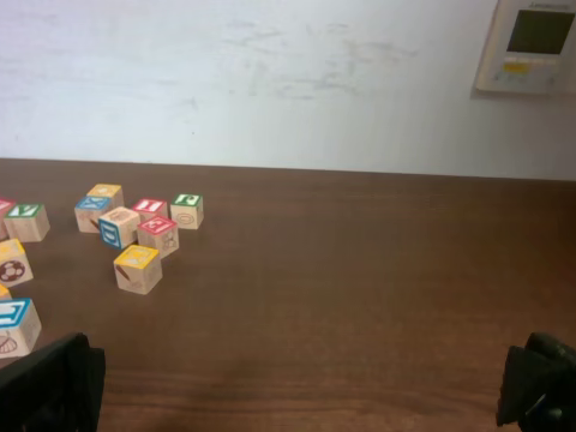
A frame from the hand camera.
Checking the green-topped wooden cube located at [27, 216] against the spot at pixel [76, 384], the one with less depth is the spot at pixel [76, 384].
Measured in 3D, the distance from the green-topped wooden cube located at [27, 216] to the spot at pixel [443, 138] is 23.1 in.
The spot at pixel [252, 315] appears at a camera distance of 13.6 in.
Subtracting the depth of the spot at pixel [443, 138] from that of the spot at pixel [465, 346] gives -11.8 in.
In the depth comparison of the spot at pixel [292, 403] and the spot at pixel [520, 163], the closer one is the spot at pixel [292, 403].
